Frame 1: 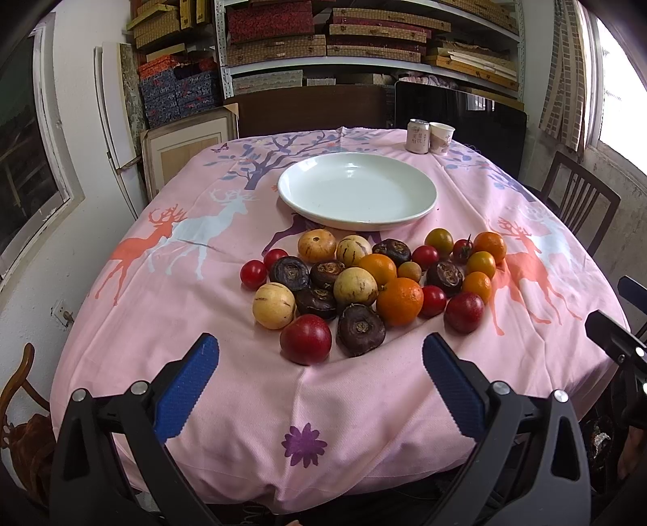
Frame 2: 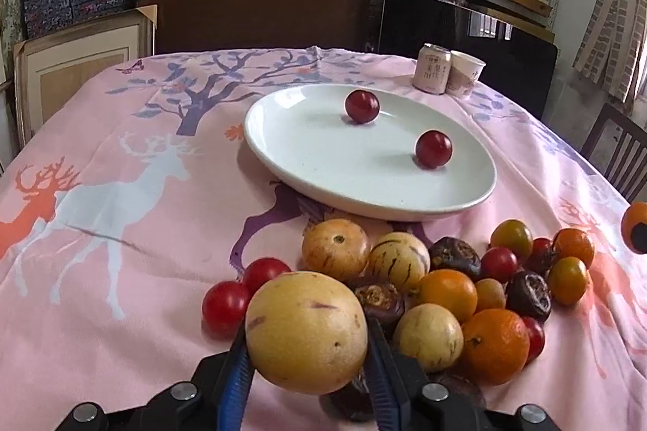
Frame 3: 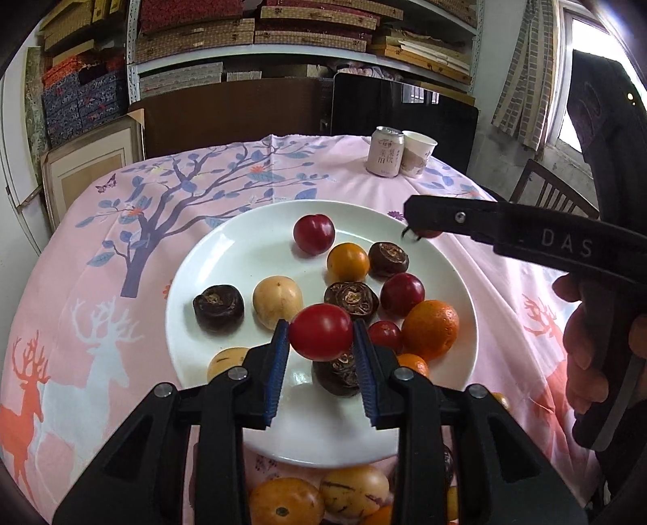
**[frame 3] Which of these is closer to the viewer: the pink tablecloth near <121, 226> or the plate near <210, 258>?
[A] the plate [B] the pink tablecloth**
[A] the plate

